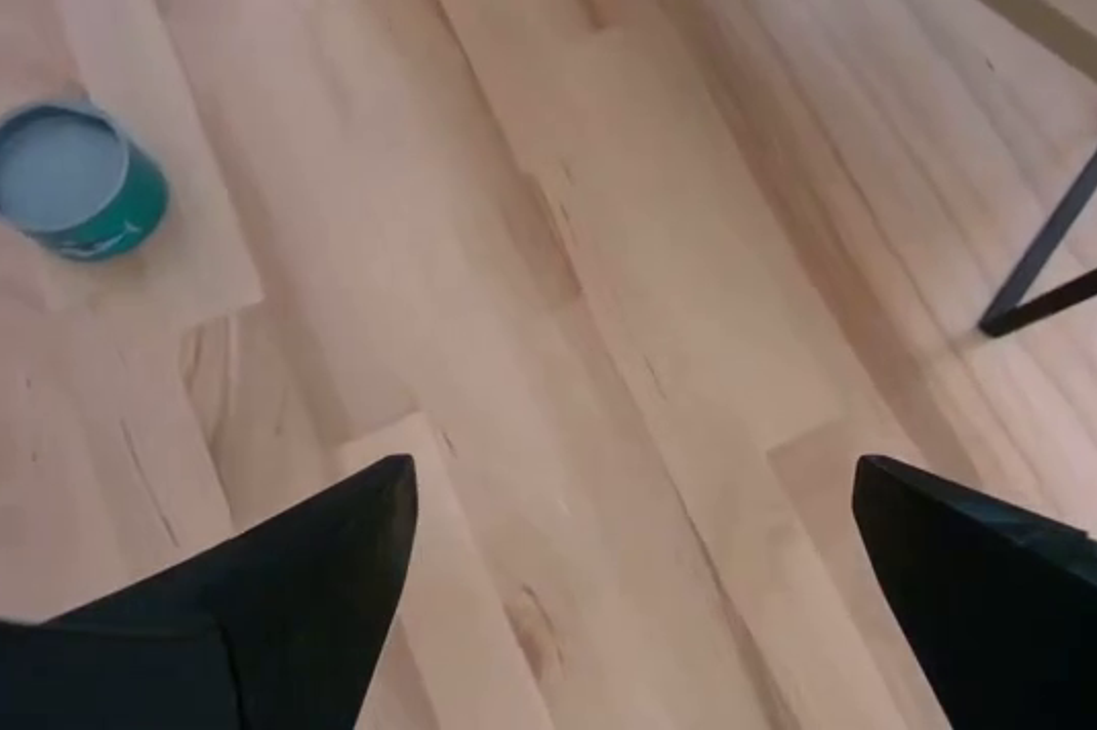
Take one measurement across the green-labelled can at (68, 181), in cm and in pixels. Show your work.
Physical size: about 6.1 cm
Edge pixels: (19, 231), (121, 130)
Size in the image = sqrt((121 - 19)^2 + (231 - 130)^2) = 144 px
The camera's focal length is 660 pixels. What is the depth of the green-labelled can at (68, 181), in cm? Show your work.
Distance from the camera = focal length * physical size / size in the image = 660 * 6.1 / 144 = 28.0 cm
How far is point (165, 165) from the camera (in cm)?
32.4
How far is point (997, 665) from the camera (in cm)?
7.5
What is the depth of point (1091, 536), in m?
0.317
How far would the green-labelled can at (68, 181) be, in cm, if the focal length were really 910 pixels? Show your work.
Distance from the camera = focal length * physical size / size in the image = 910 * 6.1 / 144 = 38.5 cm
